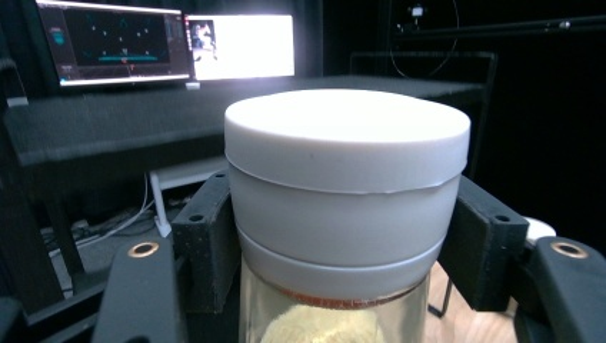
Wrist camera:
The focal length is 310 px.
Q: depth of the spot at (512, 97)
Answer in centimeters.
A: 112
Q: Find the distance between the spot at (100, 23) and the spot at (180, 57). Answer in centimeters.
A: 45
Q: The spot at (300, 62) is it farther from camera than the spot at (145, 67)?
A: Yes.
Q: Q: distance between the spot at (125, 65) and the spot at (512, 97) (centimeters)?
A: 197
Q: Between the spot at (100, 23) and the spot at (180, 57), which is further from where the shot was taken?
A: spot at (180, 57)
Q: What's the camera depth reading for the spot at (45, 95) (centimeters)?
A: 181
